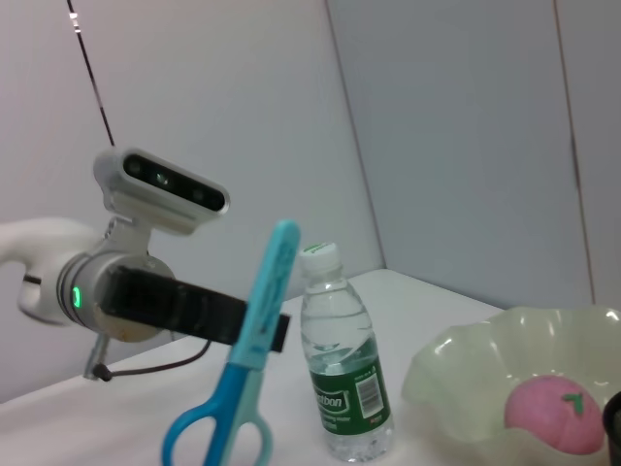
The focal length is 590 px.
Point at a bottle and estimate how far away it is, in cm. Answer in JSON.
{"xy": [340, 344], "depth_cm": 46.1}
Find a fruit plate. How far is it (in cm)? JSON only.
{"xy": [462, 378], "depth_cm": 52.7}
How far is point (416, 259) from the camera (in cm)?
86.5
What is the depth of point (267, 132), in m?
0.880
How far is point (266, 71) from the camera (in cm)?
86.6
